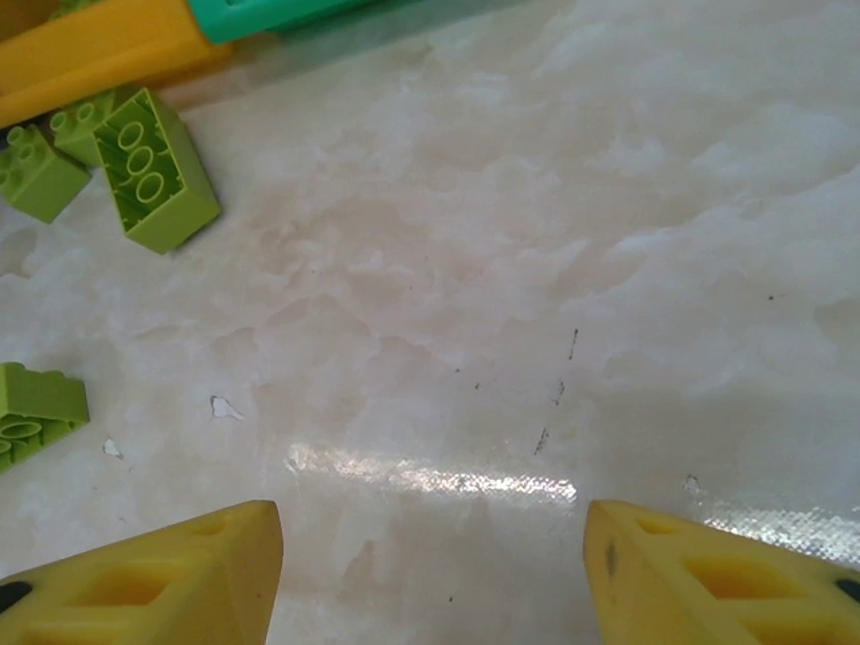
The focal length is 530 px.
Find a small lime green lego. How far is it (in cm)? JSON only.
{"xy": [40, 180], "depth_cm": 23.7}
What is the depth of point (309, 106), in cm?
21.9
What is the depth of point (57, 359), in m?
0.23
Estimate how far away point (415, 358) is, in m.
0.17
